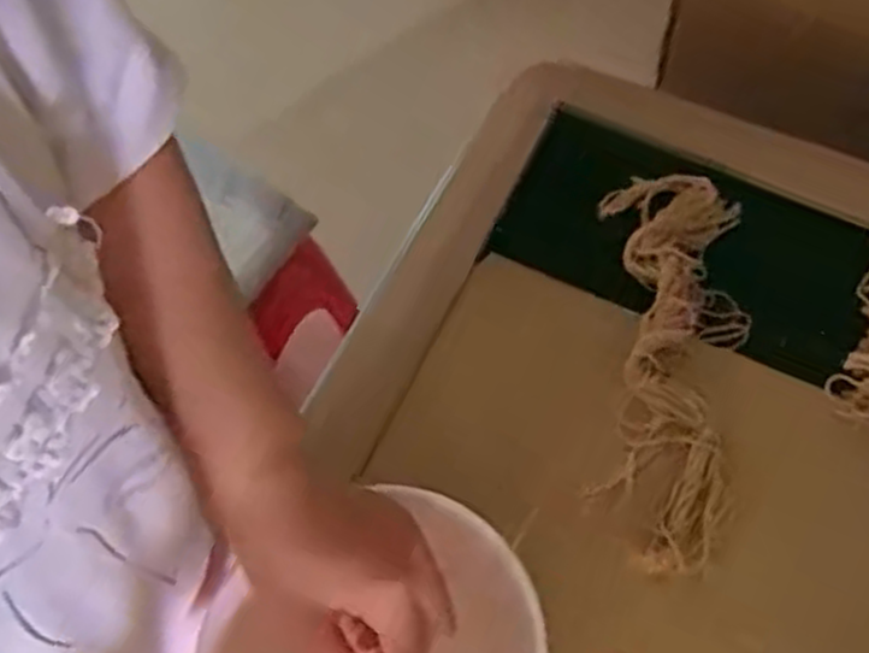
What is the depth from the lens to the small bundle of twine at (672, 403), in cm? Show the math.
Edges: (679, 173), (661, 572)
Actual size across the view ≈ 27.4 cm
Size in pixels = sqrt((679 - 661)^2 + (572 - 173)^2) = 399 px
Focal length ≈ 920 px
Depth = focal length * actual size / size in pixels = 920 * 27.4 / 399 = 63.2 cm
